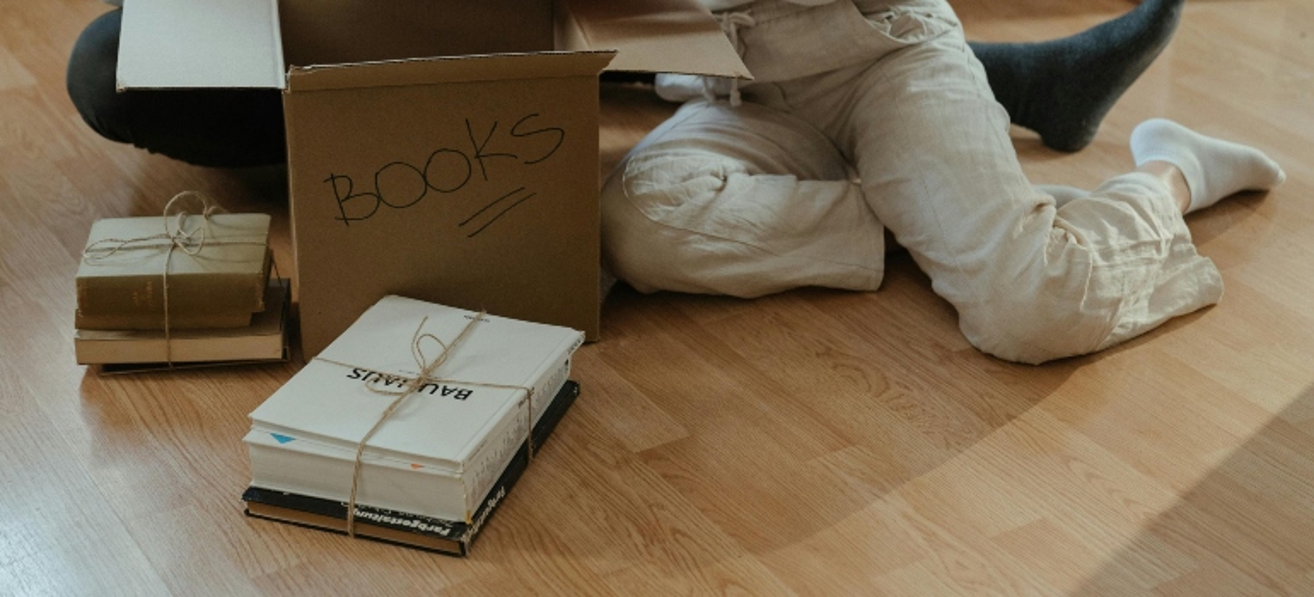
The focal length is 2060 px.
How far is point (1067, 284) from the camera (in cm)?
233.2
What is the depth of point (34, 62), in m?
3.137
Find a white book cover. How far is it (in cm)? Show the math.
Location: (436, 399)
Opposite edges: (251, 413), (582, 341)
Apparent size = sqrt((582 - 251)^2 + (413 - 341)^2) = 339 px
Real size: about 34.9 cm
Distance from the camera = focal length * real size / apparent size = 2060 * 34.9 / 339 = 212.1 cm
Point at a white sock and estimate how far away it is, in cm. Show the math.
Location: (1205, 161)
Opposite edges: (1132, 137), (1277, 185)
Apparent size = sqrt((1277 - 1132)^2 + (185 - 137)^2) = 153 px
Real size: about 20.2 cm
Distance from the camera = focal length * real size / apparent size = 2060 * 20.2 / 153 = 272.0 cm
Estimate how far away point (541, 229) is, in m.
2.296
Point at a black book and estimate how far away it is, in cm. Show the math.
Location: (403, 521)
Opposite edges: (246, 514), (574, 401)
Apparent size = sqrt((574 - 246)^2 + (514 - 401)^2) = 347 px
Real size: about 34.3 cm
Distance from the camera = focal length * real size / apparent size = 2060 * 34.3 / 347 = 203.6 cm
